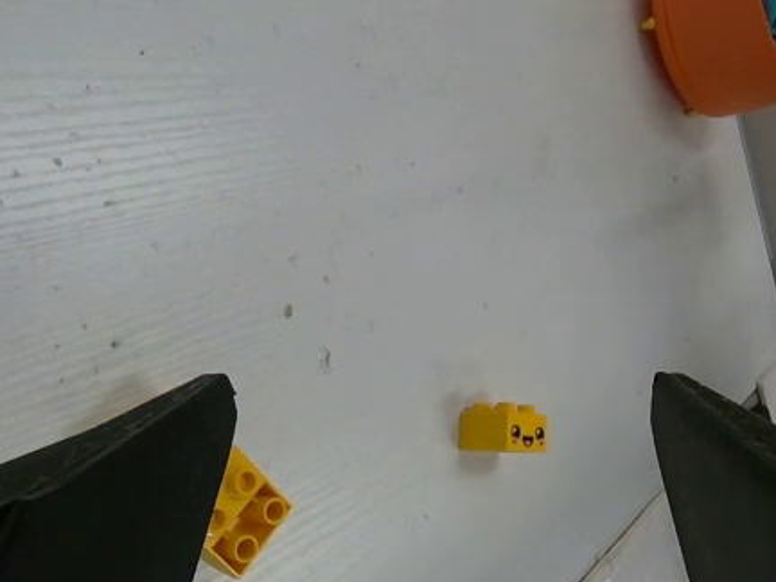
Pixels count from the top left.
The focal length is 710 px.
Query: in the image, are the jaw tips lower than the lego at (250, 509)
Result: No.
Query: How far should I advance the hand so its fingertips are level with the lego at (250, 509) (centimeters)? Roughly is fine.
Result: Along the tool axis, the lego at (250, 509) sits beyond the tool tip by 2 centimeters.
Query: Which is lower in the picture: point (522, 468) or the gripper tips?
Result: Point (522, 468) is lower in the picture.
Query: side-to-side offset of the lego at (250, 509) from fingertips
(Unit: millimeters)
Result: Seen from the wrist camera, the lego at (250, 509) is offset from the fingertips by 70 millimeters to the left.
